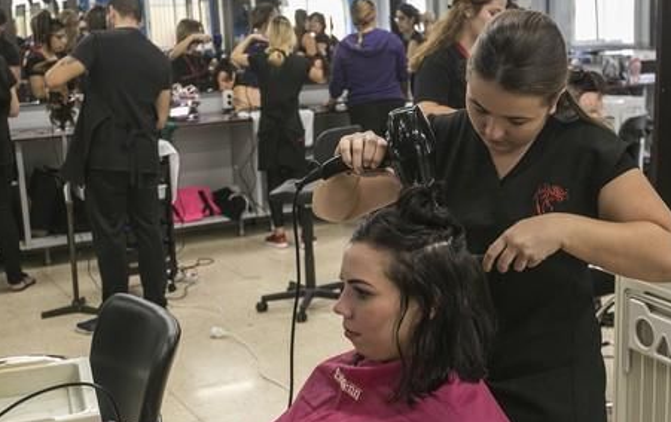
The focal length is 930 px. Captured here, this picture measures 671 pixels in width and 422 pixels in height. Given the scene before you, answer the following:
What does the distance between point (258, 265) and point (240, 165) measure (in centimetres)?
117

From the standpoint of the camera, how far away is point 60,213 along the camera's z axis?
5381 mm

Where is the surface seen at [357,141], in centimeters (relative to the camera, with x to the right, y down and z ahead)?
(3, -10, 129)

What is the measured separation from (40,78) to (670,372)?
4.51 metres

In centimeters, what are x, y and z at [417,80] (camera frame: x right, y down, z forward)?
(26, -42, 299)

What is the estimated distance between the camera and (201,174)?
6228mm

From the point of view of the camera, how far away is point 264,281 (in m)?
4.94

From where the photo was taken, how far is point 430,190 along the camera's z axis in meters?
1.29

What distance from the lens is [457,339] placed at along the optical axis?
123 cm

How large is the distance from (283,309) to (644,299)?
253 centimetres

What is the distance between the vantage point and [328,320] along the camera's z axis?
14.1 feet

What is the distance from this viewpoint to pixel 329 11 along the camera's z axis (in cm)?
1382

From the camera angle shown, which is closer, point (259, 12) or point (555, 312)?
point (555, 312)

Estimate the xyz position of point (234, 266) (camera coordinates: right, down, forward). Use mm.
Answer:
(-569, 315, 5276)

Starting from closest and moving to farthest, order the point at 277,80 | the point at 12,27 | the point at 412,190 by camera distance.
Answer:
1. the point at 412,190
2. the point at 277,80
3. the point at 12,27

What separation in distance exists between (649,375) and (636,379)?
49 mm

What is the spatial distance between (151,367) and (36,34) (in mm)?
4467

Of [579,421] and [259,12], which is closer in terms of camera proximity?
[579,421]

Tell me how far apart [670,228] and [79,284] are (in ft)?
13.8

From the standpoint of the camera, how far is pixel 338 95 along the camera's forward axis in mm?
5657

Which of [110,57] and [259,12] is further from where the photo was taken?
[259,12]

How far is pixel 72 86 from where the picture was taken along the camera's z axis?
4652 mm

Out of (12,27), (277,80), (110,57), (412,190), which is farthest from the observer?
(12,27)
